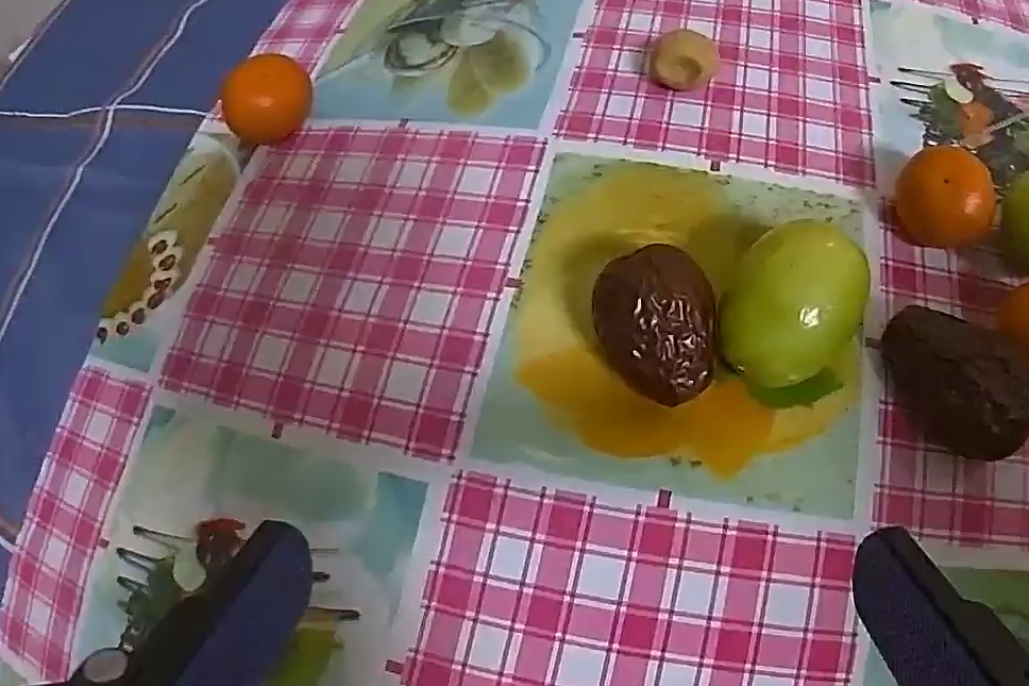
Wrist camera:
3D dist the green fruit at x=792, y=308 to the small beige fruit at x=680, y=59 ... 11.7 centimeters.
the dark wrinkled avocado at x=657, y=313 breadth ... 3.4 centimeters.
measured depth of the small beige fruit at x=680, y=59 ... 22.8 centimeters.
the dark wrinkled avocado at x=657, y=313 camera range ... 17.2 centimeters.
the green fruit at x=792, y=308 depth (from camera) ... 16.5 centimeters.
